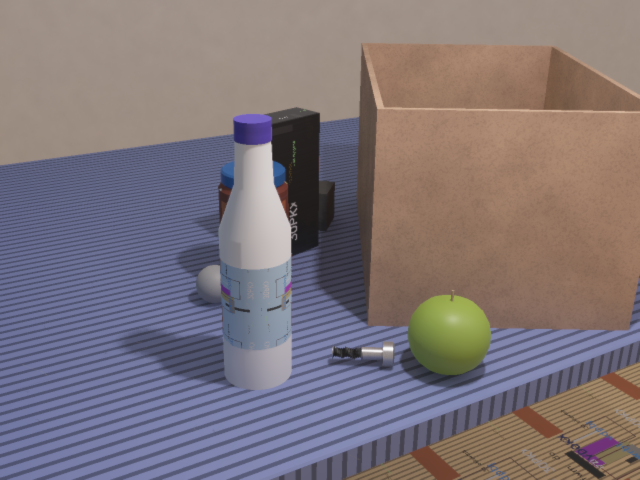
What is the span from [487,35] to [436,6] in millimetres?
280

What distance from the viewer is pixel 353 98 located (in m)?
3.22

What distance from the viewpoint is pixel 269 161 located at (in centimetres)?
60.1

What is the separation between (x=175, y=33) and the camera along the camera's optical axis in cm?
290.2

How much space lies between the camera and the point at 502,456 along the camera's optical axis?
1.60 metres

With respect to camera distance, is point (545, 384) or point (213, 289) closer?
point (545, 384)

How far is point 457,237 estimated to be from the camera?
0.72 metres

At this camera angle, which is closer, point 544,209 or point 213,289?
point 544,209

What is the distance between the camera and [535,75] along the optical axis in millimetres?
1033

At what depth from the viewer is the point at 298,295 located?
82.1cm

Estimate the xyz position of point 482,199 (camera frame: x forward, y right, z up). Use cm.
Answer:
(70.8, 15.1, 3.8)

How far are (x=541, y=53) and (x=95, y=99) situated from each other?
2.23m

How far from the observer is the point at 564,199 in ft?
2.32

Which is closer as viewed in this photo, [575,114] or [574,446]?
[575,114]

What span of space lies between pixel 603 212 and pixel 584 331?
12.6 centimetres

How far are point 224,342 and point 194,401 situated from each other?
5.6 centimetres

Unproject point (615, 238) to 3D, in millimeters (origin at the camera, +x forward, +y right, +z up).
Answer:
(722, 280, 1)

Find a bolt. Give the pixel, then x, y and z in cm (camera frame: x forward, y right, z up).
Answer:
[368,353], at (68.7, 4.4, -10.2)
